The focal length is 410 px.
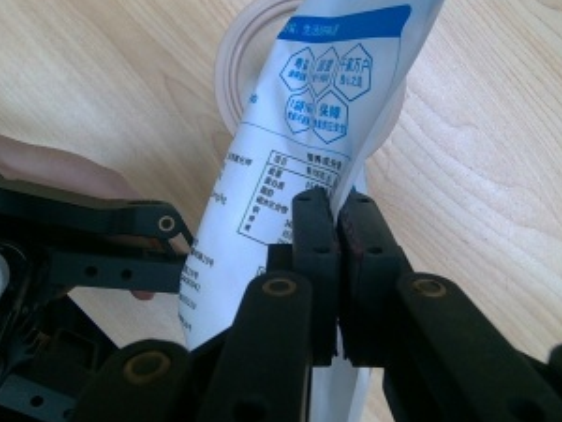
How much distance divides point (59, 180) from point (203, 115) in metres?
0.109

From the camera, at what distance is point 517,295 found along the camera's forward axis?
26.7 centimetres

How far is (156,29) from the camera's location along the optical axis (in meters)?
0.254

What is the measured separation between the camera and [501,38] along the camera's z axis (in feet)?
0.839

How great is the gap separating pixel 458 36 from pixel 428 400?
25.7cm

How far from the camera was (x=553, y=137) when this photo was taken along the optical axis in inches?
10.25

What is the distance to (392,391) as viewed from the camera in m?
0.076

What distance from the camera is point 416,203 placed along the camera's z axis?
10.33 inches

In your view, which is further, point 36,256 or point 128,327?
point 128,327

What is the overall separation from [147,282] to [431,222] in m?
0.184

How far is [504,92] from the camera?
258 millimetres

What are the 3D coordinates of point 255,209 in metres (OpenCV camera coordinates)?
(-0.008, -0.001, 0.134)

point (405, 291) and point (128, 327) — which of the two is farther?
point (128, 327)

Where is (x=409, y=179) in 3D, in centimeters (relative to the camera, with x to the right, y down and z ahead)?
(8.3, -2.1, 26.1)

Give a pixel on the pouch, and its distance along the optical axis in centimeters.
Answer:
(311,124), 12.0 centimeters

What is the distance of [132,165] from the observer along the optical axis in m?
0.259

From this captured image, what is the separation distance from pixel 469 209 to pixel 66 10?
28.4 centimetres

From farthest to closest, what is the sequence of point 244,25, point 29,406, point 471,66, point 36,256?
point 471,66
point 244,25
point 36,256
point 29,406
